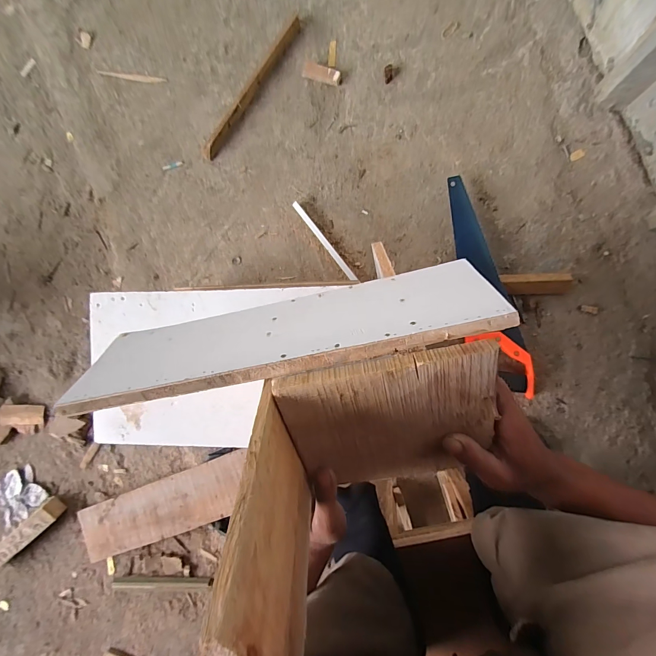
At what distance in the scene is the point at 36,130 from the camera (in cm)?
84.3

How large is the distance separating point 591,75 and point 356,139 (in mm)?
448

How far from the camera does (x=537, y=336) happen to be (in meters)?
0.662

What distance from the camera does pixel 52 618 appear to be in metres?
0.812

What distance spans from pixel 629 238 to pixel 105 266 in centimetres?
111.6

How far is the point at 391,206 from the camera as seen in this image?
709 millimetres

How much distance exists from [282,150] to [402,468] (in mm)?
690

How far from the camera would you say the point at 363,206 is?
718 mm

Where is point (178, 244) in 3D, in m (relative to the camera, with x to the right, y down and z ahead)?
(-0.342, -0.192, 0.779)

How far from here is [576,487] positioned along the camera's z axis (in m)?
0.317

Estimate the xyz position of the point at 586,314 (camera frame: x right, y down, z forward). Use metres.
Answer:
(0.491, -0.025, 0.649)

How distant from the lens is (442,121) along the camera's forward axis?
695mm

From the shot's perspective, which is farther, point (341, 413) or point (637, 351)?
point (637, 351)

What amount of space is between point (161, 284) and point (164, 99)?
16.78 inches

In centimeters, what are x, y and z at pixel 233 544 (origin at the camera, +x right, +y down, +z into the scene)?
(-5.1, 11.7, 18.3)

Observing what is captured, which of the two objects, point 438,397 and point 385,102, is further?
point 385,102

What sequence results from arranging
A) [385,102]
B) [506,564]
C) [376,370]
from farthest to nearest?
[385,102] → [506,564] → [376,370]

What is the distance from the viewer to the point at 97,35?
2.675ft

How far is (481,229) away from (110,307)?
667 mm

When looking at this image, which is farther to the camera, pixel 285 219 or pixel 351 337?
pixel 285 219

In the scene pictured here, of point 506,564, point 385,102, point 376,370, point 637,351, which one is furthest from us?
point 385,102

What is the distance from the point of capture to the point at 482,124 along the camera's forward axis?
686mm

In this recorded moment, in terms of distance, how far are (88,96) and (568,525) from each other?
1.180 meters
